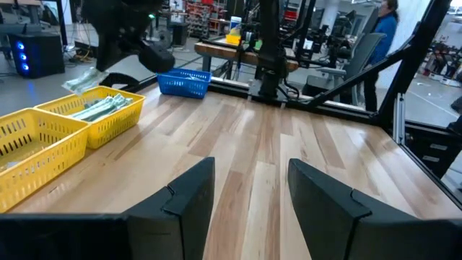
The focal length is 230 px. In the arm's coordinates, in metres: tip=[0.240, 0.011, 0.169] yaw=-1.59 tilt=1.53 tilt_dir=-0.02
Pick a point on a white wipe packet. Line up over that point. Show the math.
White wipe packet: pixel (87, 81)
Going straight down, the gripper lands: below the picture
Gap right in the picture ≈ -0.270 m
Gap up in the picture ≈ 0.331 m
Picture right, in the arm's axes = (cos(yaw), sin(yaw)) = (cos(-1.59), sin(-1.59)) = (-0.019, -1.000)
Picture up, in the arm's axes = (-sin(yaw), cos(yaw)) = (1.000, -0.019)
Move = gap right × picture right + gap up × picture up = -0.270 × (-0.019, -1.000) + 0.331 × (1.000, -0.019) = (0.336, 0.264) m
Goal = tip + move = (0.240, 0.011) + (0.336, 0.264) = (0.576, 0.275) m
Distance to move = √(0.336² + 0.264²) = 0.427 m
Lined up before moving (within 0.02 m)? 0.427 ≥ 0.02, so no
